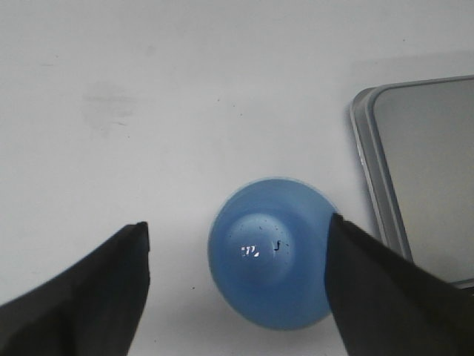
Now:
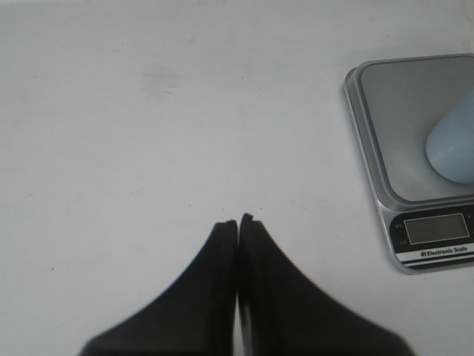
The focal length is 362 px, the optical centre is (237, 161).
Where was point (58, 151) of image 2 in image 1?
out of view
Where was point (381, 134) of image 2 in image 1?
[400, 188]
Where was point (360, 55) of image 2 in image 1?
[369, 67]
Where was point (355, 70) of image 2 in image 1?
[366, 94]
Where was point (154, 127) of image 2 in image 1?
[101, 174]
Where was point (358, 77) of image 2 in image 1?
[370, 107]
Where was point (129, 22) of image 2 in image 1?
[64, 23]
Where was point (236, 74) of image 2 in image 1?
[210, 95]
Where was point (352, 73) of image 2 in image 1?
[363, 99]
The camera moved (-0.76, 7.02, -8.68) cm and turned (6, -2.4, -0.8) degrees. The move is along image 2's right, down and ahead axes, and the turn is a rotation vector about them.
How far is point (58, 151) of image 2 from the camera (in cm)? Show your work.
Match in image 1: out of view, so can't triangulate
Estimated depth ≈ 34.5 cm
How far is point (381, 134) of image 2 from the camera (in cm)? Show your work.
Match in image 1: (400, 188)
Lens distortion: small
Without the rotation = (400, 188) rotated by (-6, 2.4, 0.8) degrees = (420, 230)
Disparity in y = 230 − 134 = 96 px
Pixels from centre = 230 − 161 = 69 px
Depth = (focal length × move down − pixels from centre × move ahead) / disparity = (362 × 7.02 − 69 × (-8.68)) / 96 = (2541.24 − (-598.92)) / 96 = 3140.16 / 96 = 32.7 cm
